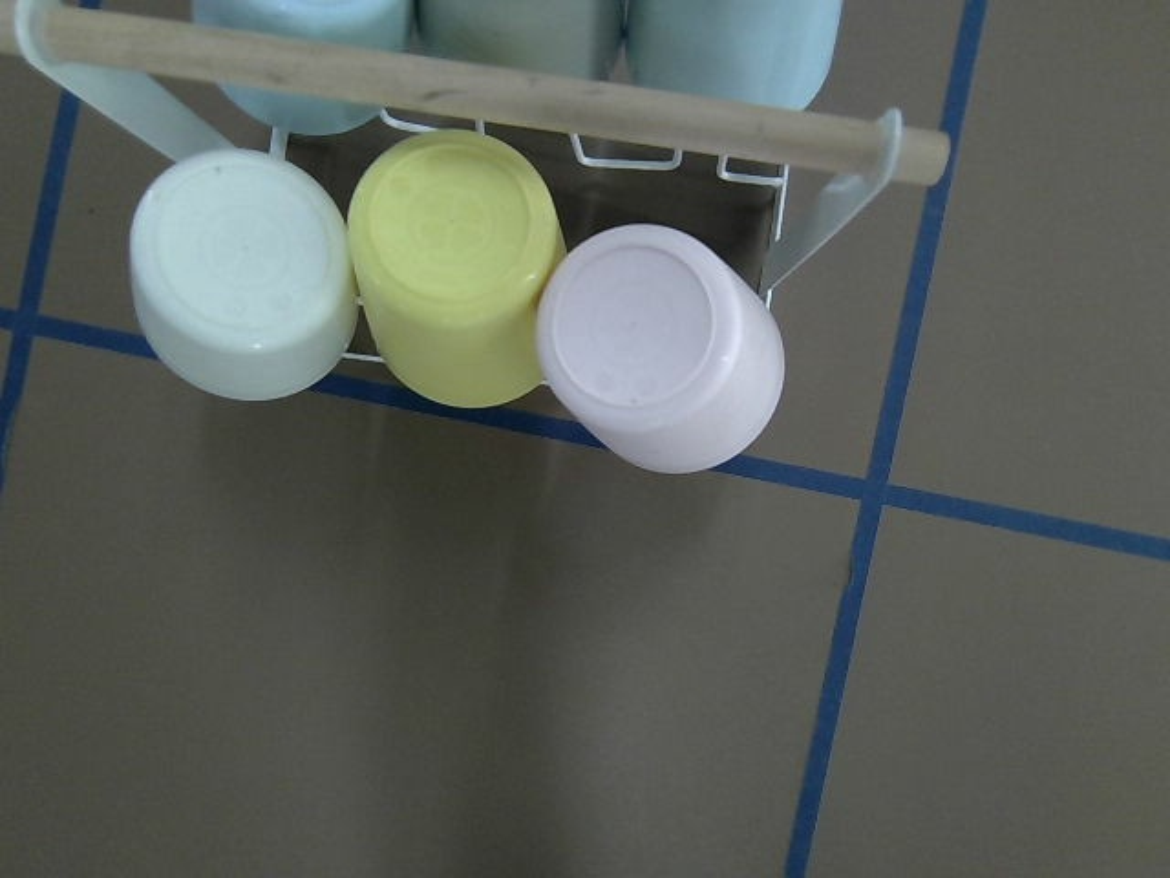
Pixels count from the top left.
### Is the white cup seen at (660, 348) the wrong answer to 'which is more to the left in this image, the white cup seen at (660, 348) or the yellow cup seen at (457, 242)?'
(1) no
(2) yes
2

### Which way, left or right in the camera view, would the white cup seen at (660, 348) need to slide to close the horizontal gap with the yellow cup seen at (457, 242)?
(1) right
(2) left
2

